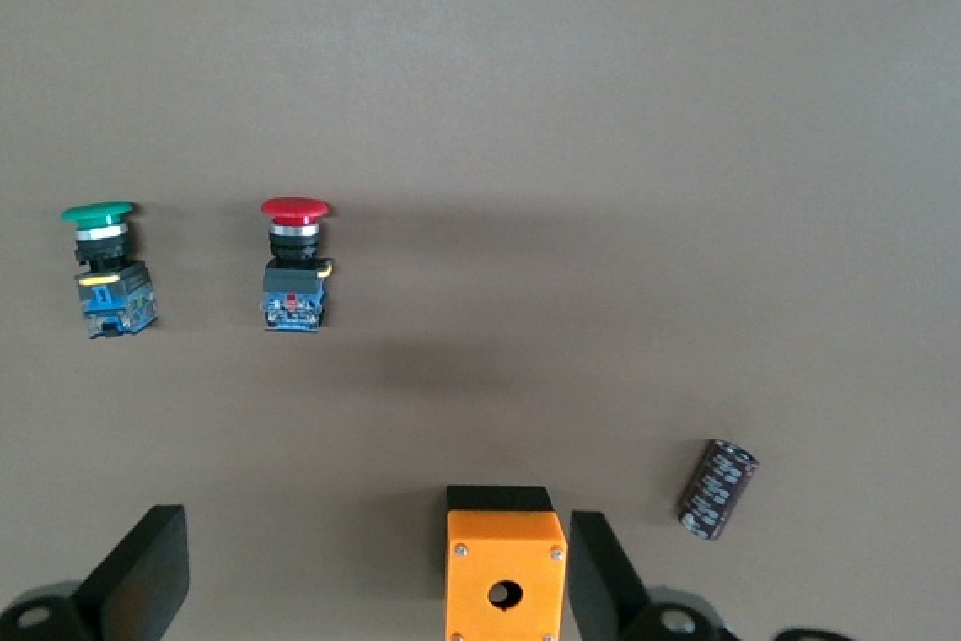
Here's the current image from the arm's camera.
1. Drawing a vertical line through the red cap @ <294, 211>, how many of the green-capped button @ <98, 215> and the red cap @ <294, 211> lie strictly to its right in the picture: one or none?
None.
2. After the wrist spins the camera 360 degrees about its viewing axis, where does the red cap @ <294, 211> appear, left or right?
Left.
